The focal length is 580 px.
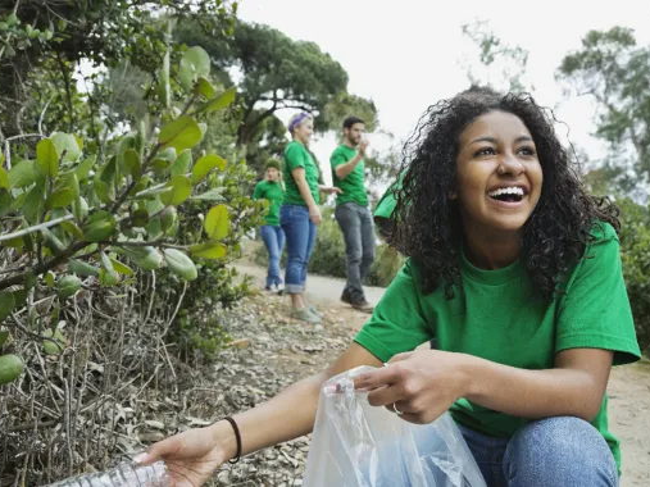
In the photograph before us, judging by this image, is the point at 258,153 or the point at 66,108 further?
the point at 258,153

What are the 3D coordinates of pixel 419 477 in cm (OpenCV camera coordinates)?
(22, 53, 133)

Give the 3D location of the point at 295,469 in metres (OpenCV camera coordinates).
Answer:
(-0.11, 0.85, 2.18)

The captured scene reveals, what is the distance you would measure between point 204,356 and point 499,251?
1.70 m

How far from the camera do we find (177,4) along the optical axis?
2458 millimetres

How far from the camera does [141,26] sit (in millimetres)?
2567

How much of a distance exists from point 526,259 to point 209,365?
72.4 inches

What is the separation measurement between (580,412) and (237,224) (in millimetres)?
1931

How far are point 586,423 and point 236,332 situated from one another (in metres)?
2.91

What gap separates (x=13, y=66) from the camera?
227cm

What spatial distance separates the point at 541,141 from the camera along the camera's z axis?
5.45 ft

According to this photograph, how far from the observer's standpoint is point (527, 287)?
5.04 ft

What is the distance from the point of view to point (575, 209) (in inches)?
61.0

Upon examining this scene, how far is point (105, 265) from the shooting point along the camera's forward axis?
825 millimetres

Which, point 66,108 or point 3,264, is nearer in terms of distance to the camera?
point 3,264

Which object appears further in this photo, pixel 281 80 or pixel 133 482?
pixel 281 80

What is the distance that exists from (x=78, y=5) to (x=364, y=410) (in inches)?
75.3

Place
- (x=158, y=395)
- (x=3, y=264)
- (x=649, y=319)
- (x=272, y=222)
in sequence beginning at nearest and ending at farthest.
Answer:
(x=3, y=264) → (x=158, y=395) → (x=649, y=319) → (x=272, y=222)

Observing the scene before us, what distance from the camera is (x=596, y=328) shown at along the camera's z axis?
1332 mm

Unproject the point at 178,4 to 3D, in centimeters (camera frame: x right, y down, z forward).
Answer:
(-62, -102, 248)

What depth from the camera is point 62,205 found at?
0.76 metres

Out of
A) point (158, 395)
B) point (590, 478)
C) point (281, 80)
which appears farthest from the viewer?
point (281, 80)

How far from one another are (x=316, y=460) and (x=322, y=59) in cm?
1979
